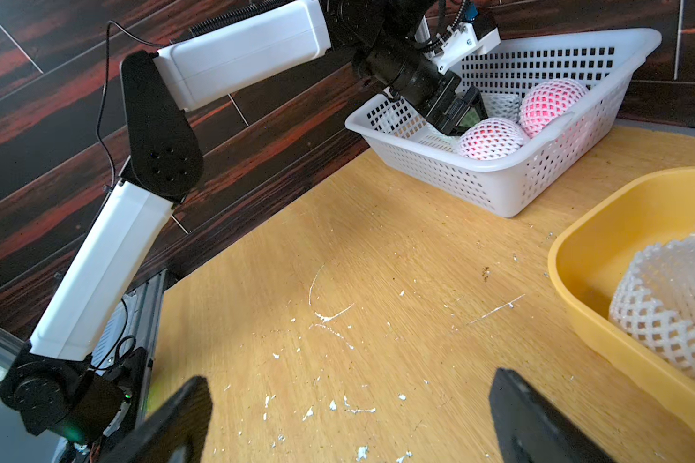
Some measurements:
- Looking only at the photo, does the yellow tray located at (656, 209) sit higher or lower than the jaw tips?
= Higher
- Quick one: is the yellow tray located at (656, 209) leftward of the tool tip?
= Nope
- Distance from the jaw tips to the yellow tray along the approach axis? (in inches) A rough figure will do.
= 7
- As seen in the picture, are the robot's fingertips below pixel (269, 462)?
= Nope
